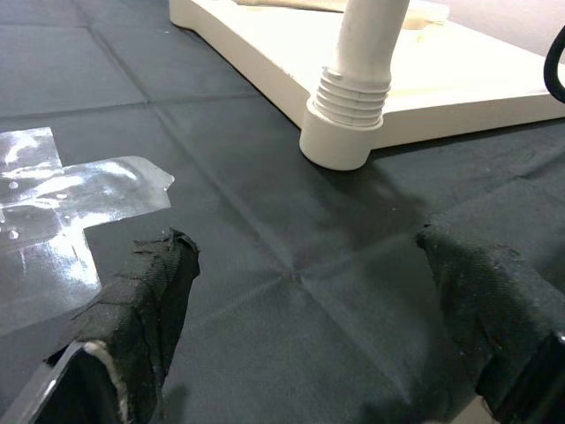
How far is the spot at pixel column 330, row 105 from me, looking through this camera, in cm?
23.1 centimetres.
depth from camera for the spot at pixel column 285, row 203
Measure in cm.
23.2 centimetres.
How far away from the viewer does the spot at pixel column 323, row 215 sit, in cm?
22.9 centimetres.
